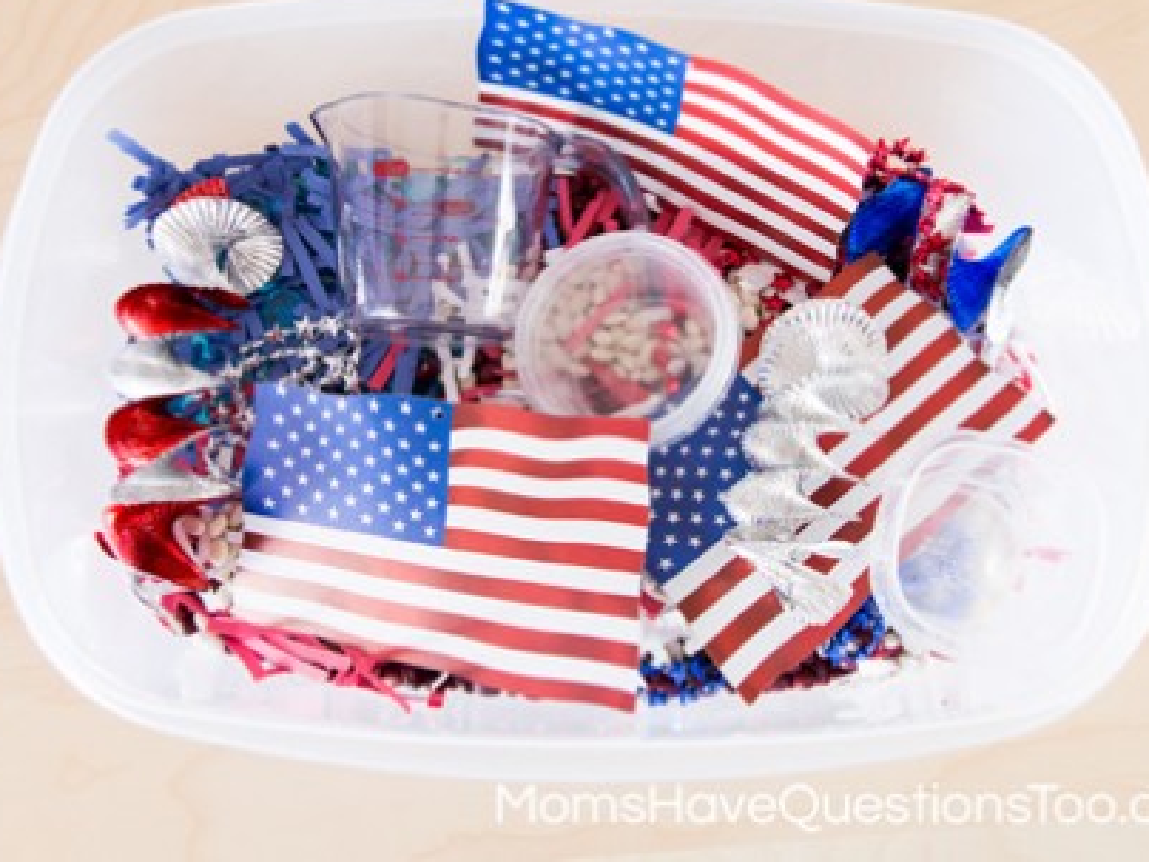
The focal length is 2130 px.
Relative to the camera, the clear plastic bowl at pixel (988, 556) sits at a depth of 0.75 m.
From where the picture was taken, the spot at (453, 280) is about 0.76 m away.
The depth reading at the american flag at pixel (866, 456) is 0.76 m.
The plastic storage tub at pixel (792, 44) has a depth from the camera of 0.77 m.
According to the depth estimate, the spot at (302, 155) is 0.78 m from the camera.
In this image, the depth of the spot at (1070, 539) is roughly 0.74 m.
